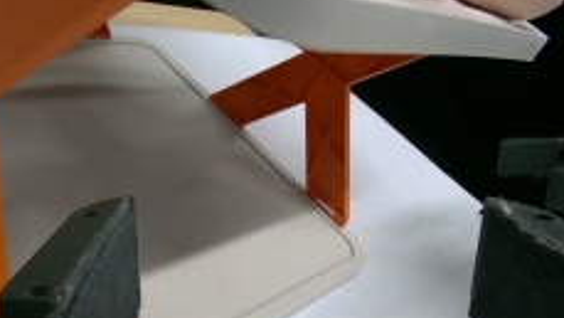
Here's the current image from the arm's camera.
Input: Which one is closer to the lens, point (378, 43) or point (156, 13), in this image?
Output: Point (378, 43).
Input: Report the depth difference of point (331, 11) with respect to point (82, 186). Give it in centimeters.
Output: -16.9 cm.
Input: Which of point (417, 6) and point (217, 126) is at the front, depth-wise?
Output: Point (417, 6).
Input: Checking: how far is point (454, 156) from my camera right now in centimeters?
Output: 131.0 cm.
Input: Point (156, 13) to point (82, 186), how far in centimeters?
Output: 36.9 cm.
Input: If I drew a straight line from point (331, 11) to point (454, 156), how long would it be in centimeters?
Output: 127.2 cm.
